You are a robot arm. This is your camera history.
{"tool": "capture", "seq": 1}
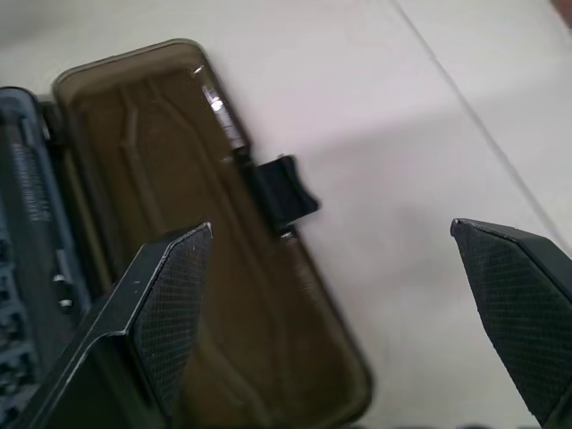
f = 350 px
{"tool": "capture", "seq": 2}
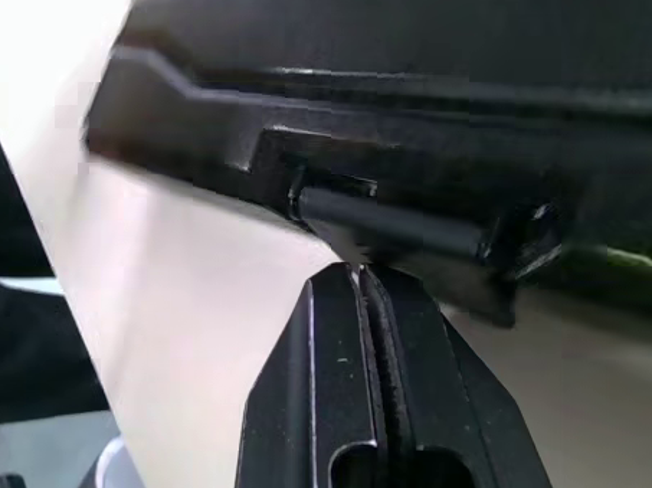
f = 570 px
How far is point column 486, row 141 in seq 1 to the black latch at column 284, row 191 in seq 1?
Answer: 12.1 cm
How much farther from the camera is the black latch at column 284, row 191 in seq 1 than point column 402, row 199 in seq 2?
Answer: 9.0 cm
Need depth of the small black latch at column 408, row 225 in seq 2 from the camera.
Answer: 7.6 cm
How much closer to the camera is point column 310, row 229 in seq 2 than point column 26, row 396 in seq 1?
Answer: 3.2 cm
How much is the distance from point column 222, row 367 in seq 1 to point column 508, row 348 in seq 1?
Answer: 9.9 cm
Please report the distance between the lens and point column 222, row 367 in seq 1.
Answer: 13.6 cm
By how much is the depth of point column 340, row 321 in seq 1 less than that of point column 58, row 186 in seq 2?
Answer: 4.8 cm
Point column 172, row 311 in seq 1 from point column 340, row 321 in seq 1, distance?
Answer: 9.1 cm
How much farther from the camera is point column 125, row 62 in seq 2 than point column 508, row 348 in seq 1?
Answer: 5.0 cm
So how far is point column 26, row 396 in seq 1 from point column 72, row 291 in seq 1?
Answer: 3.7 cm
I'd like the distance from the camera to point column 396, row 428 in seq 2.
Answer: 6.3 cm
